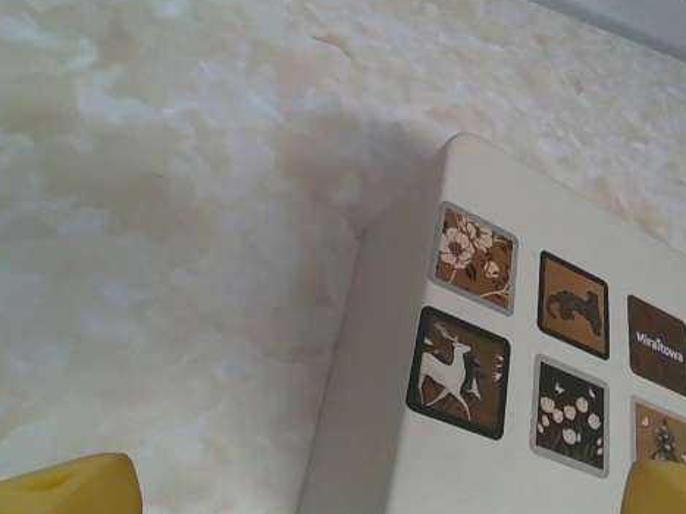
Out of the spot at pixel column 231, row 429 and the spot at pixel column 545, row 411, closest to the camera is the spot at pixel column 545, row 411.
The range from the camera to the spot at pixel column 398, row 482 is 17.4 cm.
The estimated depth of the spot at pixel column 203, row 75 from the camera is 31.2 cm.
